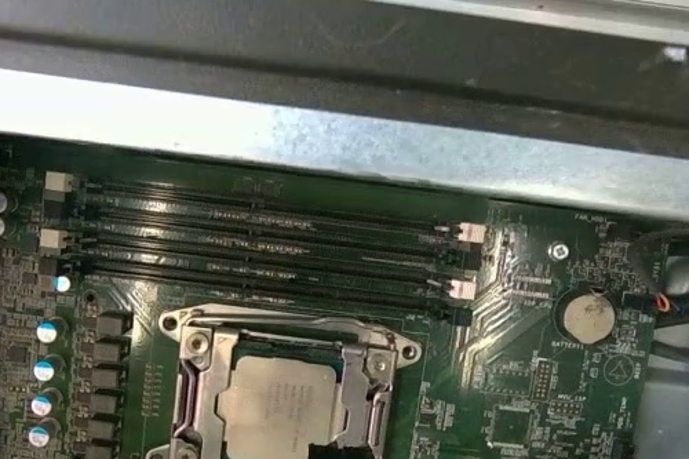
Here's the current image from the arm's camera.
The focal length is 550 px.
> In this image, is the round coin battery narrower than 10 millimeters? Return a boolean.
False
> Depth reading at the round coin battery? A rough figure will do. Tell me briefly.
It's about 210 millimeters away.
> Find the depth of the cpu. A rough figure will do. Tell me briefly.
Looks like 211 millimeters.
